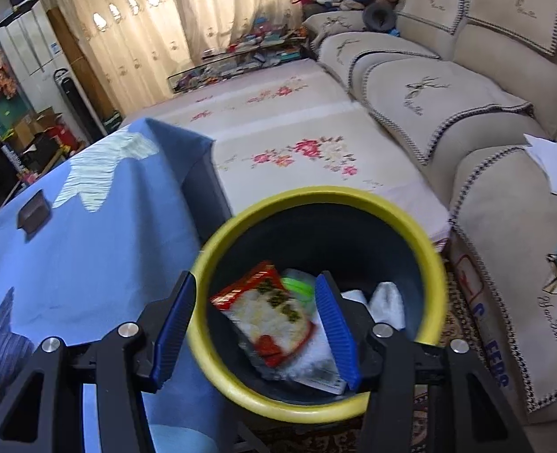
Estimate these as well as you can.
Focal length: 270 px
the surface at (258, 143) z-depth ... 125 centimetres
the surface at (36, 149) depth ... 141 centimetres
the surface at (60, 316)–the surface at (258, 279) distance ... 21 centimetres
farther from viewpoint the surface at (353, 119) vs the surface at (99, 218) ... The surface at (353, 119)
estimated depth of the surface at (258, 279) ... 26 centimetres
